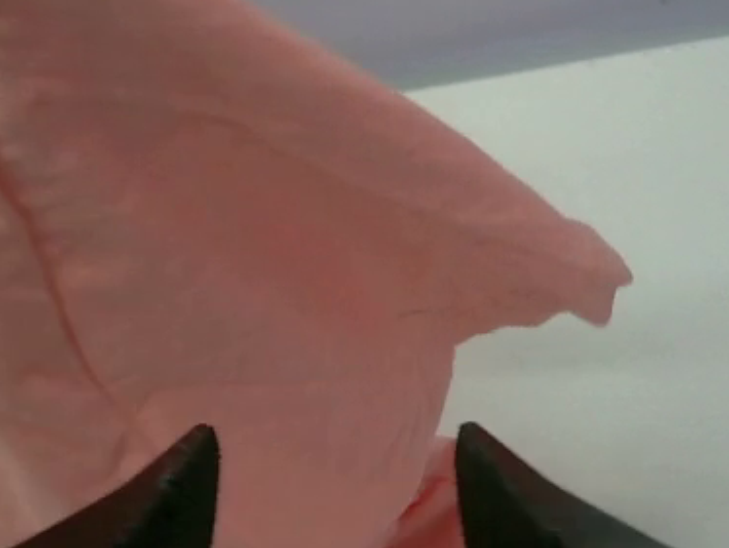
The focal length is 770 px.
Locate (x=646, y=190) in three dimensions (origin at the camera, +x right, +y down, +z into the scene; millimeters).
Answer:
(184, -54, 508)

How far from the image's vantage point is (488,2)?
0.60m

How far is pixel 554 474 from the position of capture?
42.9 centimetres

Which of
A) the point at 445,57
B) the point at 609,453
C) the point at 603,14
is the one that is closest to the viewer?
the point at 609,453

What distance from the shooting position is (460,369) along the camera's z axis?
1.591 feet

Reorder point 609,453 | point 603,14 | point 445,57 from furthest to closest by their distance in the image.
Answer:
1. point 445,57
2. point 603,14
3. point 609,453

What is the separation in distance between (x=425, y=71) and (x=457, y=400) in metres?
0.30

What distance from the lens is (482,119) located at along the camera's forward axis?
595mm

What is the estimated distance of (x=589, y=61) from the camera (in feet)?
1.93

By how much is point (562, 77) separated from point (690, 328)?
9.13 inches

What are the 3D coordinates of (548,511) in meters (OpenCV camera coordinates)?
(0.024, 0.031, 0.097)

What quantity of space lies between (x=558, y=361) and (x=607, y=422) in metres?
0.05

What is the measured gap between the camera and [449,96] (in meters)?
0.62

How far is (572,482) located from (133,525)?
0.37 meters

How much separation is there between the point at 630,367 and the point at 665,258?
7.7 centimetres

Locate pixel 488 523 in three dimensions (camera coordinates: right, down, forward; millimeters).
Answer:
(18, 37, 111)

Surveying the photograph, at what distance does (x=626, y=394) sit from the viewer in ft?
1.44

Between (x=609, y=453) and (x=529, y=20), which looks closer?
(x=609, y=453)

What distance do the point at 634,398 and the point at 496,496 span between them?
35.8 cm

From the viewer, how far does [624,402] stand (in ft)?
1.43

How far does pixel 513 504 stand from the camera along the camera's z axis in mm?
98

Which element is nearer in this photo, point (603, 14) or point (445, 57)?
point (603, 14)
